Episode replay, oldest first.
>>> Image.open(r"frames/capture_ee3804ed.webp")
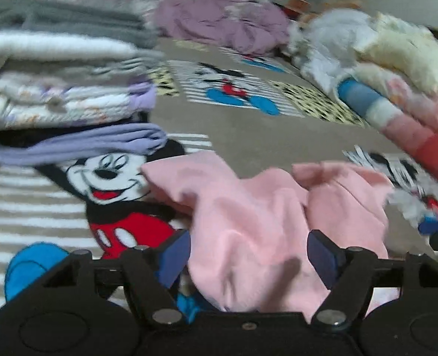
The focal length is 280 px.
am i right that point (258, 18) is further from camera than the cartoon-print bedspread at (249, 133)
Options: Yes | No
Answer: Yes
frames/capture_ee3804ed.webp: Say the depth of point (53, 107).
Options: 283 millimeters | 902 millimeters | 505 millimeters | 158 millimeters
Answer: 283 millimeters
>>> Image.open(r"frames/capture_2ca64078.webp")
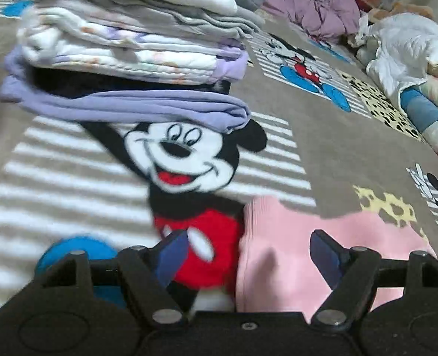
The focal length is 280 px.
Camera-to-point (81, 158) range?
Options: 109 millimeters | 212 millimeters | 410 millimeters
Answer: 212 millimeters
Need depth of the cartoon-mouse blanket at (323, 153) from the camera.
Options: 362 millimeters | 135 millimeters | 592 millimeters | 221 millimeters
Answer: 362 millimeters
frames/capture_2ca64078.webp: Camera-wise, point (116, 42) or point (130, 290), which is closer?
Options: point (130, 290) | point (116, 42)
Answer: point (130, 290)
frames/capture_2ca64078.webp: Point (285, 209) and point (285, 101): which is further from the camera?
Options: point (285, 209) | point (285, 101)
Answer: point (285, 101)
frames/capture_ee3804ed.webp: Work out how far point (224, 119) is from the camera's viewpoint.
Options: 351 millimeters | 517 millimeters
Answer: 517 millimeters
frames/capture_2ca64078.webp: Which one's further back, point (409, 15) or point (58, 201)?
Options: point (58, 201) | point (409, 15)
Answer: point (409, 15)
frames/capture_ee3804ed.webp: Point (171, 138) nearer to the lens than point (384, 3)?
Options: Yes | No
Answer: Yes
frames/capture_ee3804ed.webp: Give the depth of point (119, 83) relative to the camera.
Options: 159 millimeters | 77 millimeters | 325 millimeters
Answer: 325 millimeters
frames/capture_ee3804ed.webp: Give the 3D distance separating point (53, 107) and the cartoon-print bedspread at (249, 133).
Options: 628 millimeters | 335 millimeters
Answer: 335 millimeters
